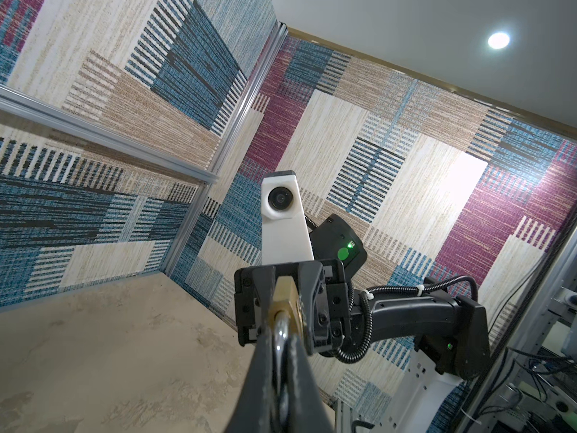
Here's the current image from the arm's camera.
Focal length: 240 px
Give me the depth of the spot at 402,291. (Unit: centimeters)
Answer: Estimated at 41.7 centimeters.
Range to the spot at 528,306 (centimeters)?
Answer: 65.9 centimeters from the camera.
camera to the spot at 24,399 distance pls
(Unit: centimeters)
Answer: Approximately 36.9 centimeters.
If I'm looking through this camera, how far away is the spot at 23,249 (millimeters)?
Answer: I'd estimate 486 millimeters.
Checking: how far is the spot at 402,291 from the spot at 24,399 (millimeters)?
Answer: I'd say 616 millimeters.
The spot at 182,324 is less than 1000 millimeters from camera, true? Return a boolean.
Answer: true
